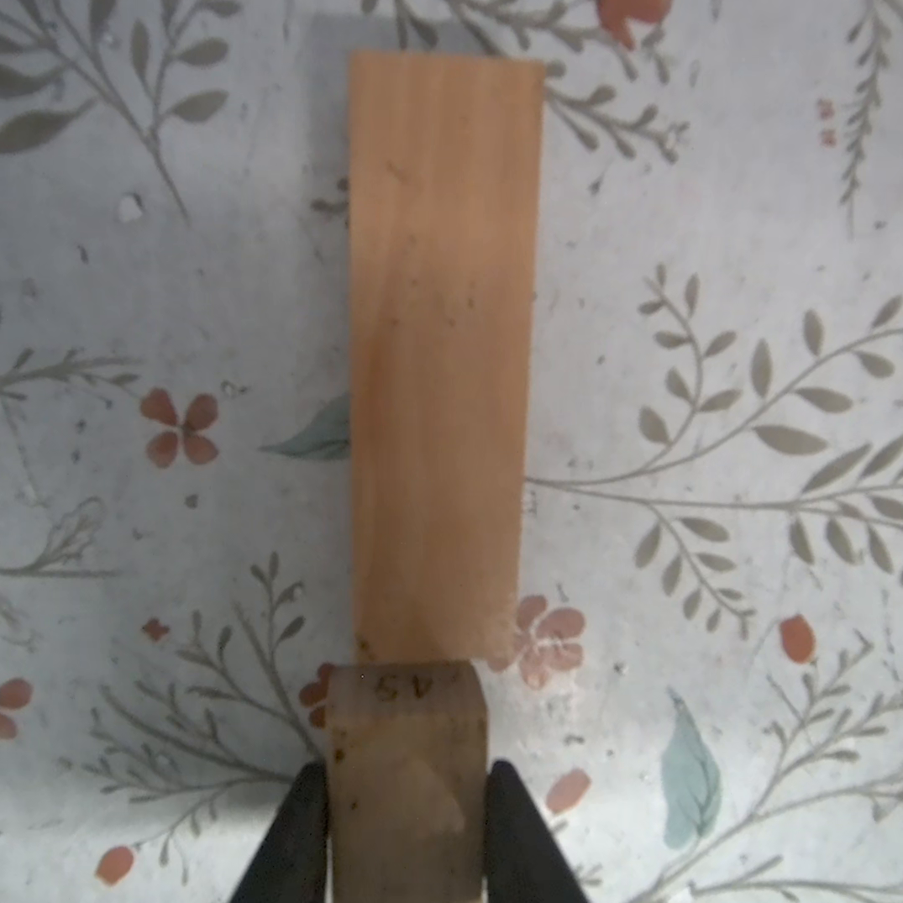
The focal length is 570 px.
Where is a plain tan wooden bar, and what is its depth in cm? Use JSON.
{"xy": [433, 814], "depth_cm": 8.0}
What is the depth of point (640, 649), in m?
0.099
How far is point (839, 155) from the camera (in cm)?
8.5
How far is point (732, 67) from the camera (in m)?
0.081
